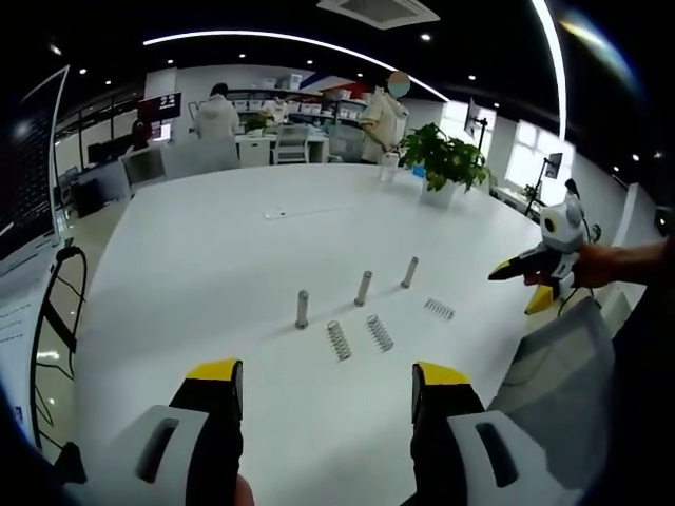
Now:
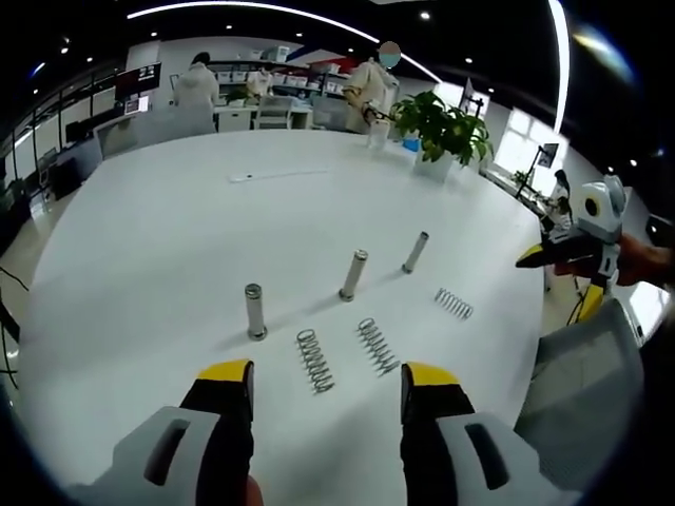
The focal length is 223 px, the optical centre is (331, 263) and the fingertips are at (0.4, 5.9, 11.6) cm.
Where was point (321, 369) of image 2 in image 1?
[343, 346]
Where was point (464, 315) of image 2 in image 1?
[449, 316]
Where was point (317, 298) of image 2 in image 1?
[340, 304]
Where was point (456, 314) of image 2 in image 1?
[442, 316]
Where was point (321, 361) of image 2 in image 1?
[343, 341]
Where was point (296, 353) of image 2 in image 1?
[326, 337]
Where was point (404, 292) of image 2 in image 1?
[402, 301]
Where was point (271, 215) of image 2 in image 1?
[302, 246]
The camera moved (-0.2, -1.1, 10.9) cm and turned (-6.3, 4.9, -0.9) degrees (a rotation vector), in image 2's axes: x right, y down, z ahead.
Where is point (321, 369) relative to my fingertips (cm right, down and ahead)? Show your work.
Match in image 1: (343, 346)
Lens distortion: small
Without the rotation = (343, 346) rotated by (6.3, -4.9, 0.9) degrees = (323, 319)
Parallax in y = 319 - 369 = -50 px
Pixels from centre = 319 - 263 = 56 px
Depth = (focal length * move down - pixels from centre * move ahead) / parallax = (223 * (-1.1) - 56 * 10.9) / (-50) = (-245.3 - 610.4) / (-50) = -855.7 / (-50) = 17.1 cm
Right of the camera ≈ -0.8 cm
Down from the camera ≈ 8.9 cm
Offset = (right, down, depth) - fingertips = (-0.8, 8.9, 17.1) - (0.4, 5.9, 11.6) = (-1.2, 3.0, 5.5) cm
If I closed now, would that point be between the fingertips? no
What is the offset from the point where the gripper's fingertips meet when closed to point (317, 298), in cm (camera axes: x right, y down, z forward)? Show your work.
Match in image 1: (340, 304)
Lens distortion: small
Without the rotation = (340, 304) rotated by (6.3, -4.9, 0.9) degrees = (320, 279)
Parallax in y = 279 - 298 = -19 px
Pixels from centre = 279 - 263 = 16 px
Depth = (focal length * move down - pixels from centre * move ahead) / parallax = (223 * (-1.1) - 16 * 10.9) / (-19) = (-245.3 - 174.4) / (-19) = -419.7 / (-19) = 22.1 cm
Right of the camera = (x - centre x) * depth / focal length = (317 - 331) * 22.1 / 223 = -1.4 cm
Down from the camera = (y - centre y) * depth / focal length = (298 - 263) * 22.1 / 223 = 3.5 cm
Offset = (right, down, depth) - fingertips = (-1.4, 3.5, 22.1) - (0.4, 5.9, 11.6) = (-1.8, -2.4, 10.5) cm
If I closed now, would that point be between the fingertips? no
